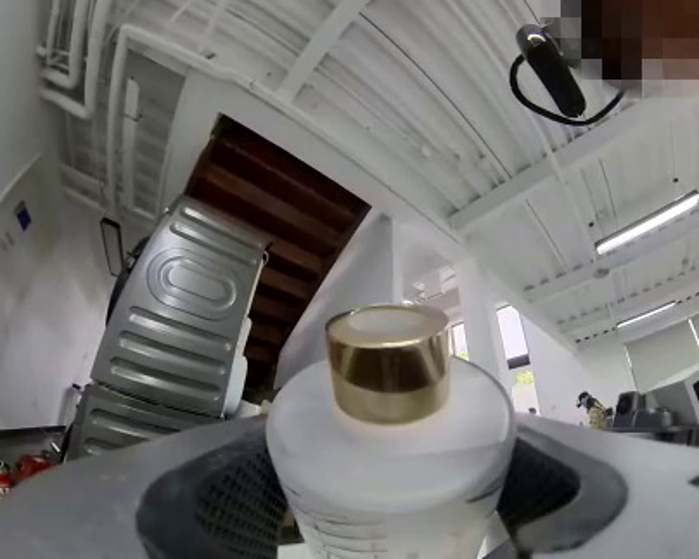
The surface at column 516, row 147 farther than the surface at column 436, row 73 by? 0.30 m
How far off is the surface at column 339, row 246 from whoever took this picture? 2.19 m
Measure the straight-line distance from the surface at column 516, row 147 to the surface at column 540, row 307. 2.82 m
